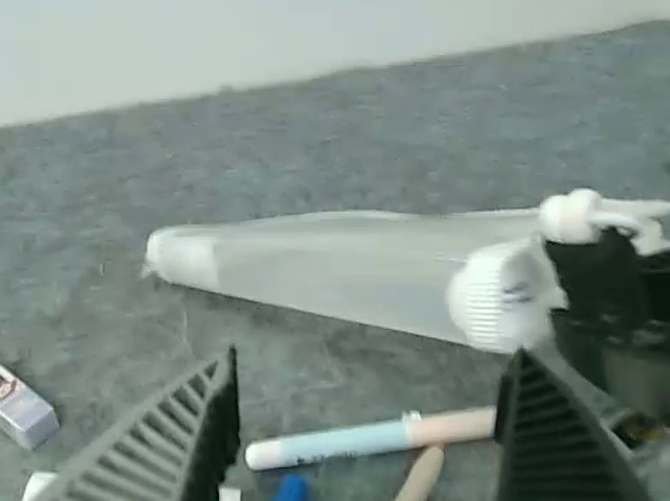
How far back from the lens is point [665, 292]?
158 millimetres

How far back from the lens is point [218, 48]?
544 millimetres

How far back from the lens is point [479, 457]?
295 millimetres

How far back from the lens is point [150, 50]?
514 millimetres

